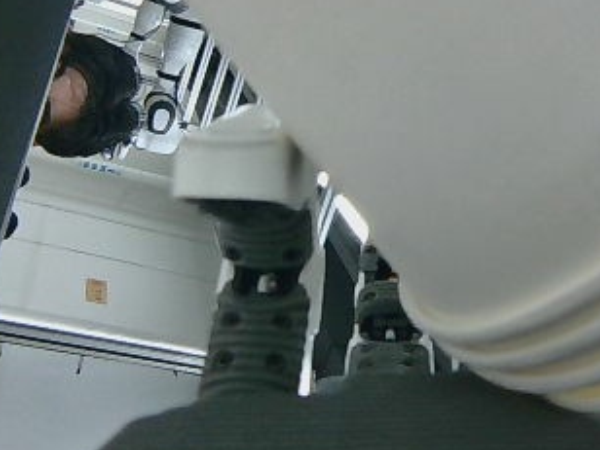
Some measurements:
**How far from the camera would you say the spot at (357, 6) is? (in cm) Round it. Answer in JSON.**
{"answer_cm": 11}

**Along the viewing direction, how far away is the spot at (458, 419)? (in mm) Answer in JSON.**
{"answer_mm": 106}

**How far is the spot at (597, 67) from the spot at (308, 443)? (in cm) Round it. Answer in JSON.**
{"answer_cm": 5}

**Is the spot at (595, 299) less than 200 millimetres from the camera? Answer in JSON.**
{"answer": true}

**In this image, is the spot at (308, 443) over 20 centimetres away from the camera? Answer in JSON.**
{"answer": false}

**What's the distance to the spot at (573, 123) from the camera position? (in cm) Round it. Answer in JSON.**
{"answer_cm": 11}

